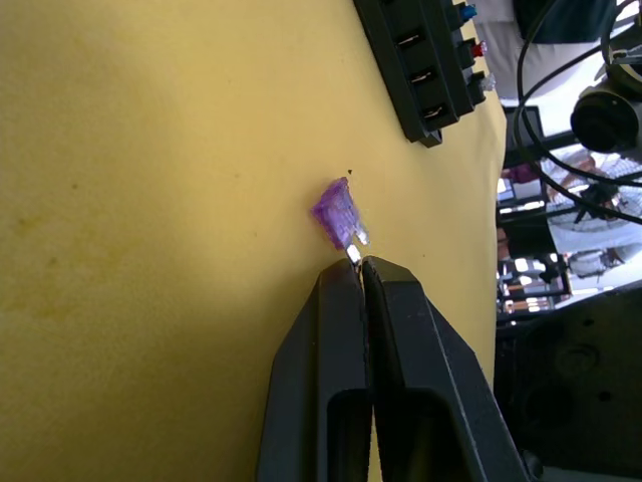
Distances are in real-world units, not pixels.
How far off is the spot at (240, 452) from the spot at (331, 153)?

Roughly 8.1cm.

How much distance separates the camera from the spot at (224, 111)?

Roughly 8.6cm.

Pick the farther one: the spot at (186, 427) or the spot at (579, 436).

The spot at (579, 436).

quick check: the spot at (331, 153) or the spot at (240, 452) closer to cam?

The spot at (240, 452).

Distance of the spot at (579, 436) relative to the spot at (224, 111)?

Roughly 26.3cm.

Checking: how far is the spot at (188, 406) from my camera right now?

Roughly 6.6cm.

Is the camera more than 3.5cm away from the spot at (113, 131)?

Yes.

